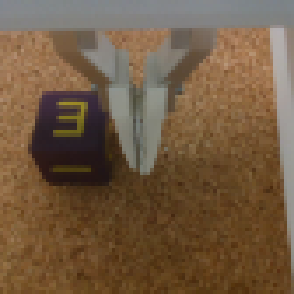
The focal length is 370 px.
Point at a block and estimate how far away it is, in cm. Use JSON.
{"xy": [68, 145], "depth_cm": 16.9}
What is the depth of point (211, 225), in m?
0.182
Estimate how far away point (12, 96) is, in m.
0.229
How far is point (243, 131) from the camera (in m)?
0.211
